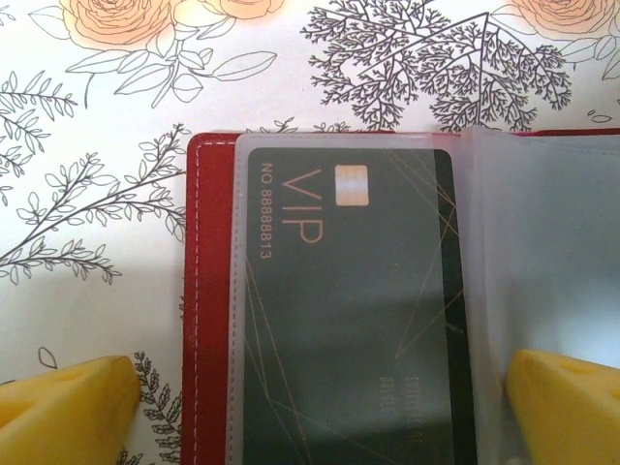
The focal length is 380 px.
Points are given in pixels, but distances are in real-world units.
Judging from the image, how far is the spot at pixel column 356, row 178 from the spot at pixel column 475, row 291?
1.6 inches.
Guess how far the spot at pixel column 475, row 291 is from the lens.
3.7 inches.
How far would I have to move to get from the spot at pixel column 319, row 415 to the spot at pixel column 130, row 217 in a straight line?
2.9 inches.
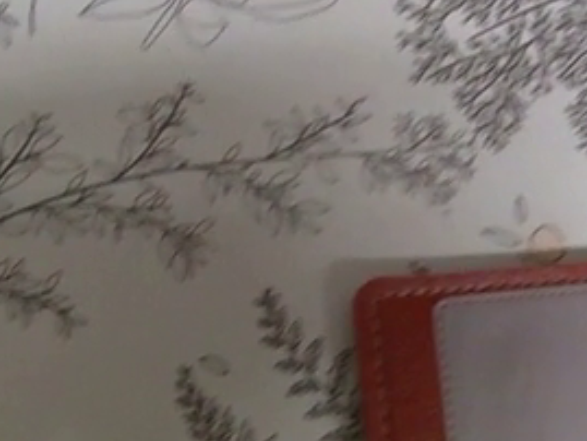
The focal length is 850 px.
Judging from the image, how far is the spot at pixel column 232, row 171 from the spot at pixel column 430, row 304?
1.7 inches.
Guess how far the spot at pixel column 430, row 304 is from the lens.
6.1 inches.
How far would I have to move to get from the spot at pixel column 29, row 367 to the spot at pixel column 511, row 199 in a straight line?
3.7 inches.
